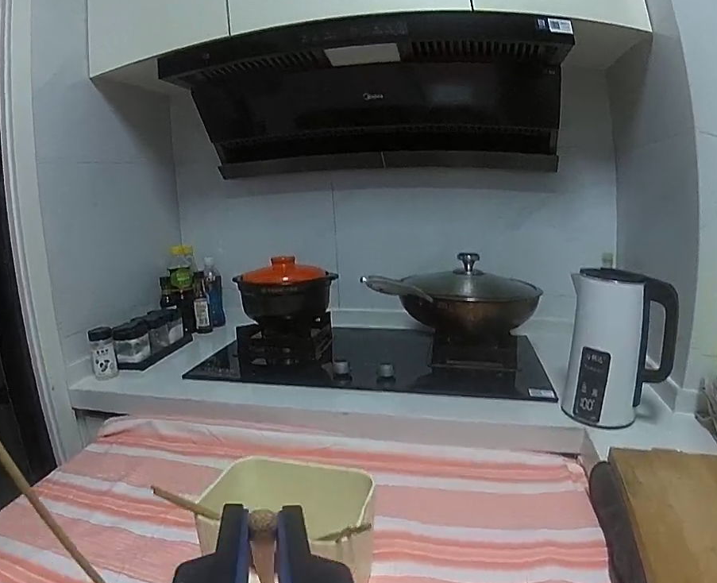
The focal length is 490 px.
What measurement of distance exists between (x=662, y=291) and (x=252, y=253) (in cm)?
109.8

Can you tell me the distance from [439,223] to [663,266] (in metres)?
0.607

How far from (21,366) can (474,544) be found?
0.941m

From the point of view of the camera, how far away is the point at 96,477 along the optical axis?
66.4 cm

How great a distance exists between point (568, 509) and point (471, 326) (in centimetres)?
43.2

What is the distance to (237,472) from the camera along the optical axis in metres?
0.501

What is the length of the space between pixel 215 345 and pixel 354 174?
597mm

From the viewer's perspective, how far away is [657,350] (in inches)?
29.68

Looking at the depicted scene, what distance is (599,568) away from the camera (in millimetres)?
464

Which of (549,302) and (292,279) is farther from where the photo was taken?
(549,302)

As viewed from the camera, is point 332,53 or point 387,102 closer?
point 332,53

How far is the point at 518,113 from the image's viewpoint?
3.501 ft

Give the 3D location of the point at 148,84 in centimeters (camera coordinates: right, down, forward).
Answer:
(-53.8, -59.9, 118.0)

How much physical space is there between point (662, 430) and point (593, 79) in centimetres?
93.2

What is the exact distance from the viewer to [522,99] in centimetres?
104.3

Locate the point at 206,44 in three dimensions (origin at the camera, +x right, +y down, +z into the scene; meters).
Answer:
(-0.298, -0.563, 0.949)

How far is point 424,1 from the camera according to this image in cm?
85.4

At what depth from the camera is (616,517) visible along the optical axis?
1.626 feet

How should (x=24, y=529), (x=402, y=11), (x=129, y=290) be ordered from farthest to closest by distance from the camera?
(x=129, y=290)
(x=402, y=11)
(x=24, y=529)

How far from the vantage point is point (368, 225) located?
4.424 ft

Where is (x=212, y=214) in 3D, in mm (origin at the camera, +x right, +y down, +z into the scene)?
(-430, -241, 1422)

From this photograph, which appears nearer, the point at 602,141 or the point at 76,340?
the point at 76,340

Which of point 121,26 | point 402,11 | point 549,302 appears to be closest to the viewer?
point 402,11
